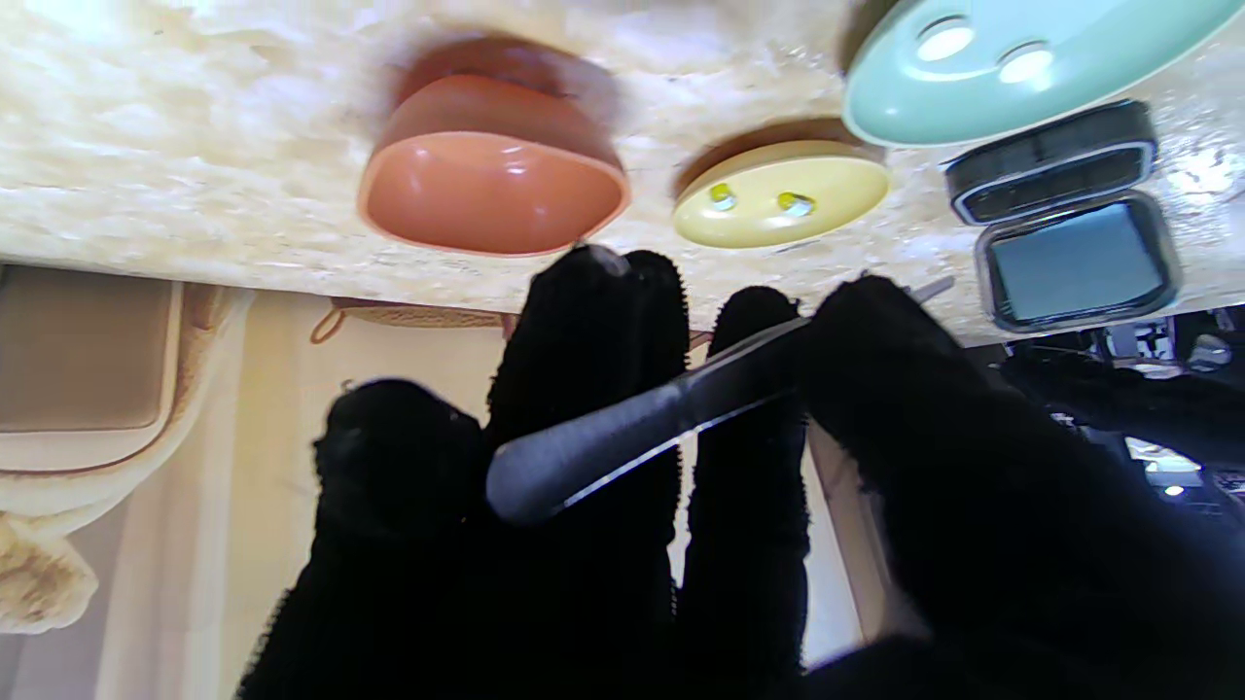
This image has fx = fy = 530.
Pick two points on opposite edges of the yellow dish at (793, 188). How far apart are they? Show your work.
Real size ≈ 9.5 cm
Edge pixels: (674, 215), (886, 172)
Apparent size = √((886 − 674)² + (215 − 172)²) = 216 px
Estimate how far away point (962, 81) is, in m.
0.185
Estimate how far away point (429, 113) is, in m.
0.156
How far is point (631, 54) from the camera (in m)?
0.177
